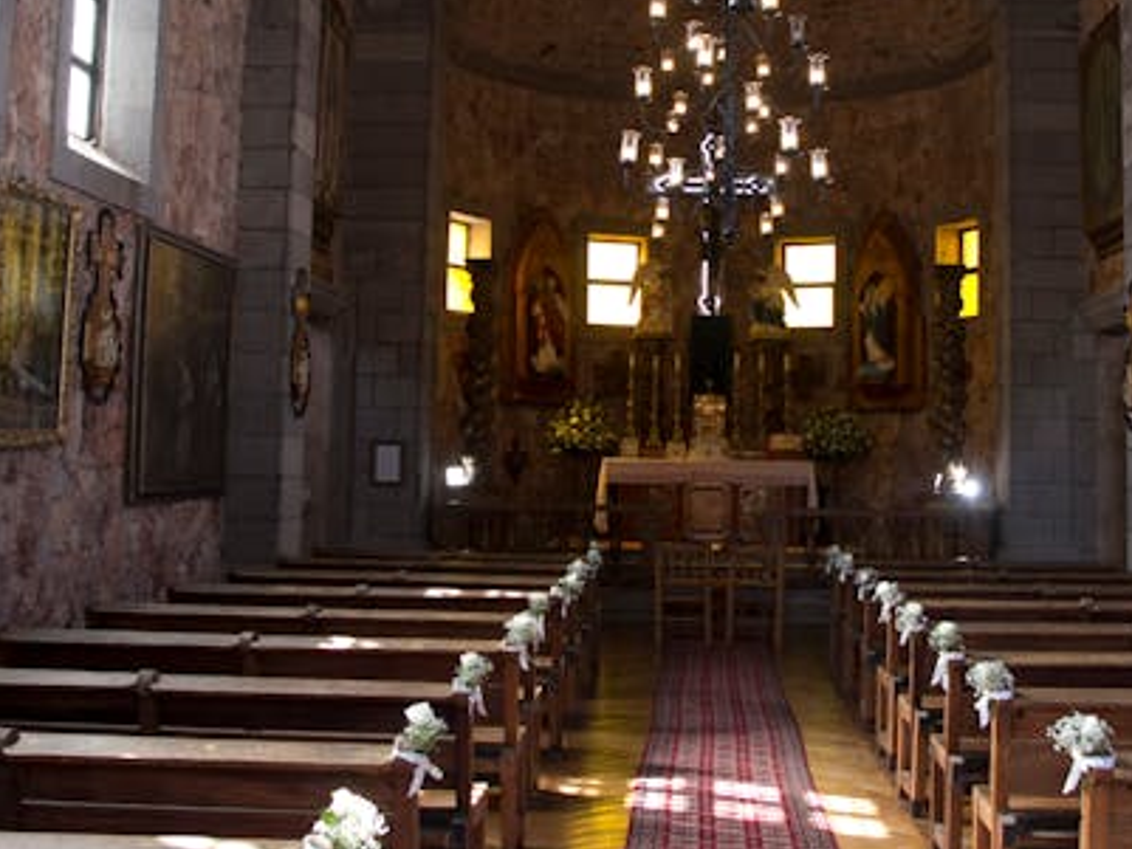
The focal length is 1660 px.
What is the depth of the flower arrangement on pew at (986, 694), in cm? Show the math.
Endpoints: (987, 658), (987, 728)
Real size ≈ 25.1 cm
Apparent size = 728 - 658 = 70 px
Depth = focal length × real size / apparent size = 1660 × 25.1 / 70 = 595.2 cm
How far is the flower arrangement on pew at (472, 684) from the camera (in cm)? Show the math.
Endpoints: (484, 654), (475, 718)
Real size ≈ 23.9 cm
Apparent size = √((484 - 475)² + (718 - 654)²) = 65 px
Depth = focal length × real size / apparent size = 1660 × 23.9 / 65 = 610.4 cm
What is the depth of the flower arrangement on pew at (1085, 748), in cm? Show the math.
Endpoints: (1058, 717), (1078, 791)
Real size ≈ 22.0 cm
Apparent size = √((1078 - 1058)² + (791 - 717)²) = 77 px
Depth = focal length × real size / apparent size = 1660 × 22.0 / 77 = 474.3 cm
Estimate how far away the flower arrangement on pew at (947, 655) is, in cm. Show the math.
Endpoints: (942, 621), (944, 691)
Real size ≈ 31.1 cm
Apparent size = √((944 - 942)² + (691 - 621)²) = 70 px
Depth = focal length × real size / apparent size = 1660 × 31.1 / 70 = 737.5 cm
